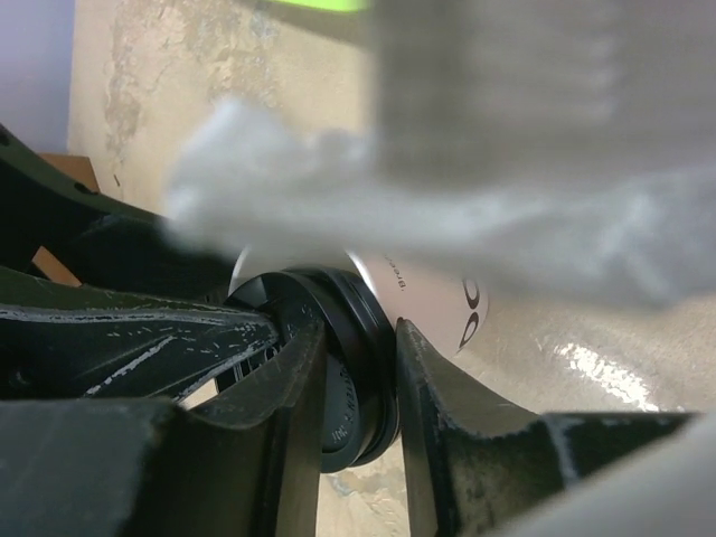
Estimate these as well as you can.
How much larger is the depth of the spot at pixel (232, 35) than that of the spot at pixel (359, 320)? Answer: 19.9 cm.
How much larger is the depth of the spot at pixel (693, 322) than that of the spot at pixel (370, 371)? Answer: 4.1 cm.
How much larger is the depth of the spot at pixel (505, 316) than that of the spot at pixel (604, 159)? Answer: 3.6 cm.
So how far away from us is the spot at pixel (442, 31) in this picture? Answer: 23.3 cm.
